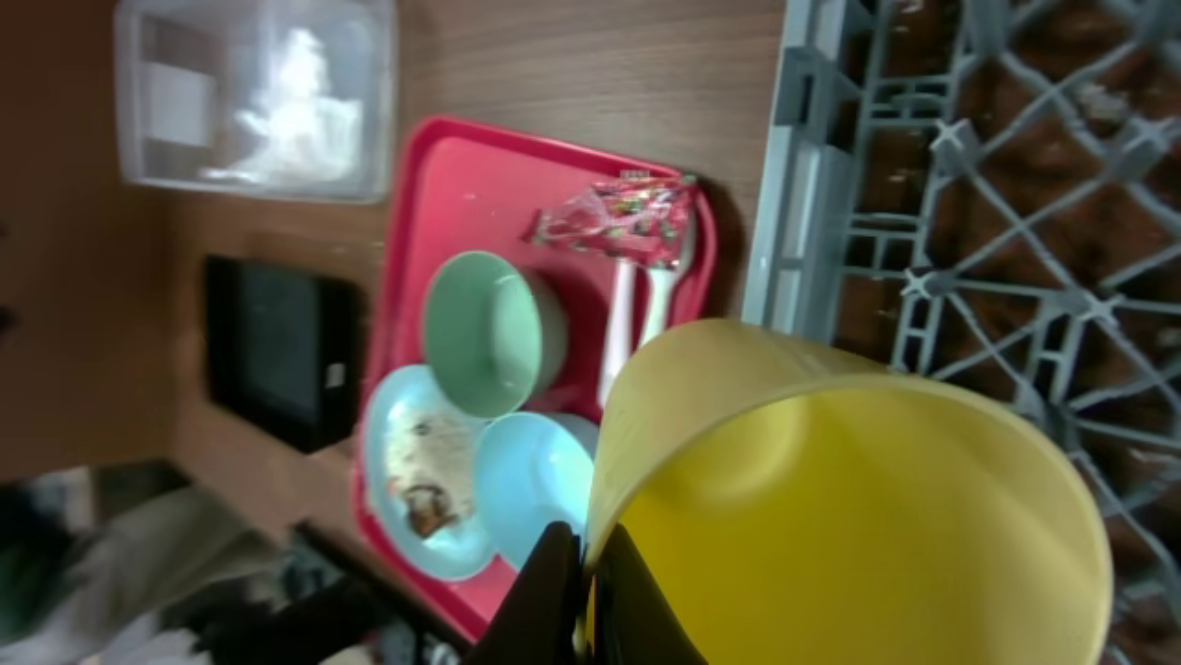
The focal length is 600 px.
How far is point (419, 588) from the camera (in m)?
0.545
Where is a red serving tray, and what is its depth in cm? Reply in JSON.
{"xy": [486, 174], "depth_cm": 46.4}
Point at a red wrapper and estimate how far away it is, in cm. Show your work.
Location: (624, 220)
Edge pixels: (610, 181), (610, 255)
Size in the image = 255 − 181 = 74 px
True size ≈ 4.7 cm
Distance = focal length × true size / size in the image = 600 × 4.7 / 74 = 38.1 cm
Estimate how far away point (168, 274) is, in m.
0.858
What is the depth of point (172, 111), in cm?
65.1
